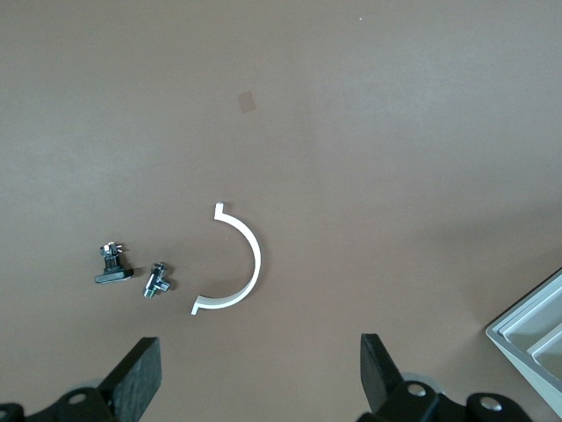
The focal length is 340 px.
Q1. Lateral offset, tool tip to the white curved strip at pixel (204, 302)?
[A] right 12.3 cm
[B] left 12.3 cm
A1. [B]

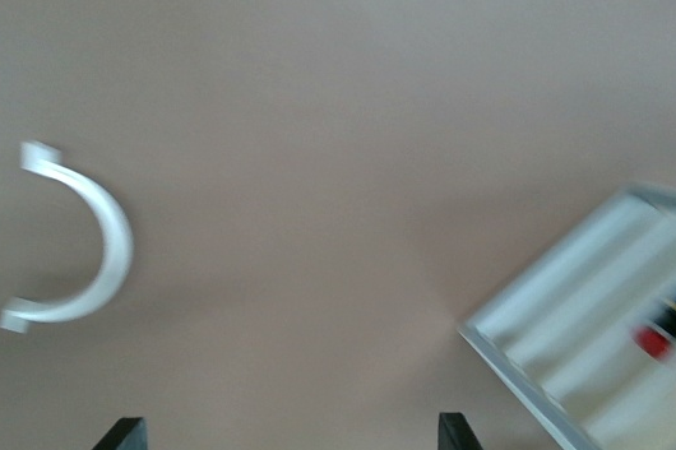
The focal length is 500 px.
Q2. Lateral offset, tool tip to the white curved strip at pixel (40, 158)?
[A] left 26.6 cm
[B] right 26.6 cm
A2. [A]

